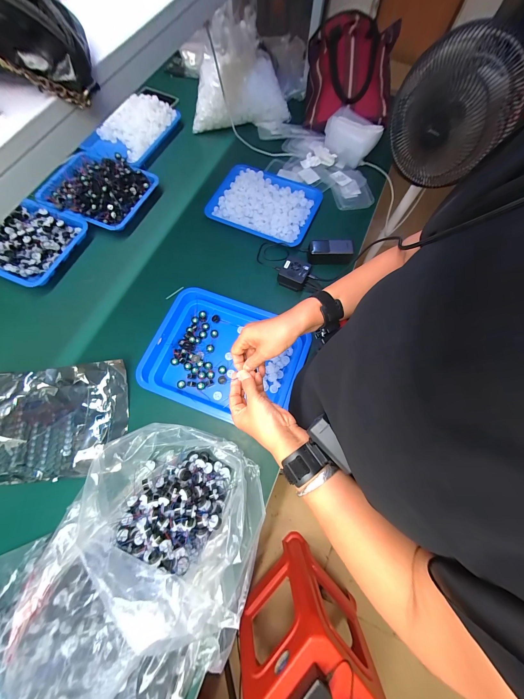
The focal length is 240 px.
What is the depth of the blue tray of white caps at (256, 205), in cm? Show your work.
Edge pixels: (219, 187), (312, 221)
Real span ≈ 32.6 cm
Apparent span = √((312 − 219)² + (221 − 187)²) = 99 px
Distance from the camera = focal length × real span / apparent span = 240 × 32.6 / 99 = 79.0 cm
